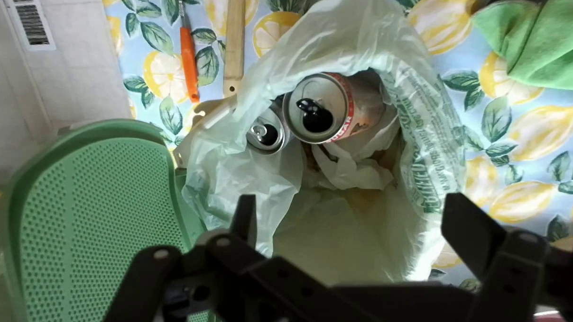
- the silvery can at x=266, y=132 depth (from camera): 12.5 inches.
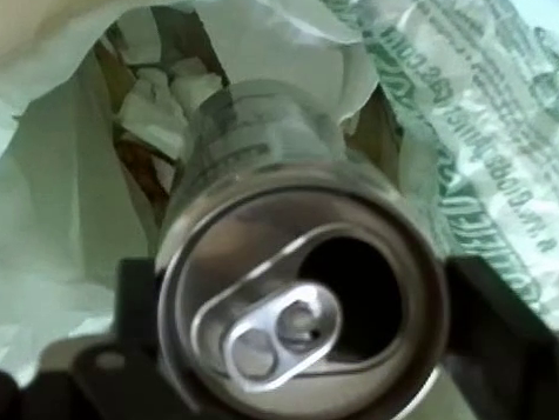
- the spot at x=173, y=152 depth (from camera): 15.8 inches.
